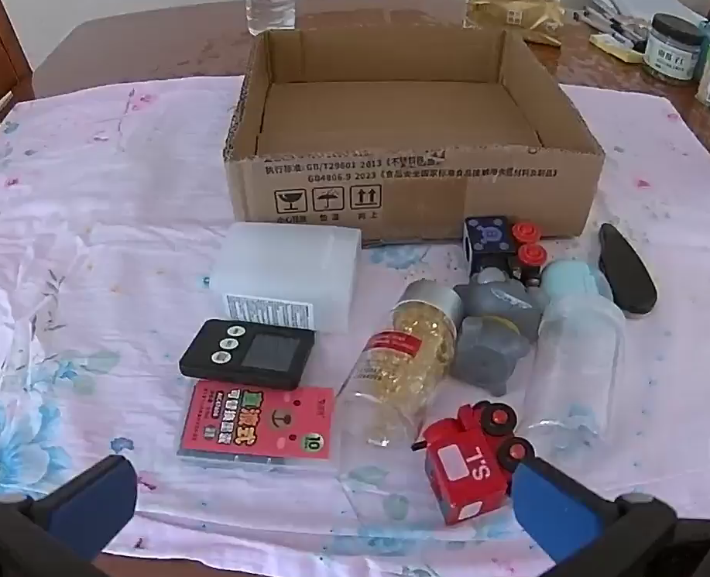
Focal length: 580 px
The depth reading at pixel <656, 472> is 0.28 metres.
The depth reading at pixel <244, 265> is 0.34 metres.
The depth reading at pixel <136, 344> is 0.34 metres.
